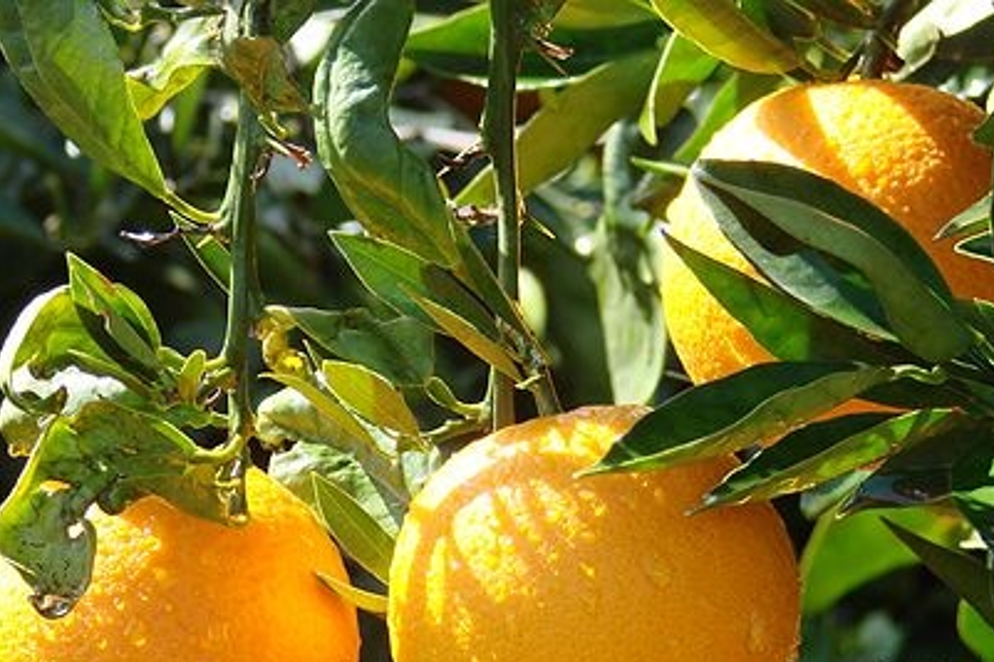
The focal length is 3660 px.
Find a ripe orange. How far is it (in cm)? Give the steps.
Location: (586, 611)
Endpoints: (392, 576), (794, 650)
Size in pixels = sqrt((794 - 392)^2 + (650 - 576)^2) = 409 px
Physical size ≈ 6.9 cm
Distance = focal length * physical size / size in pixels = 3660 * 6.9 / 409 = 61.7 cm
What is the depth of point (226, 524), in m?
0.653
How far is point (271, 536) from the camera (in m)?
0.656
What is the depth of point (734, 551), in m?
0.623
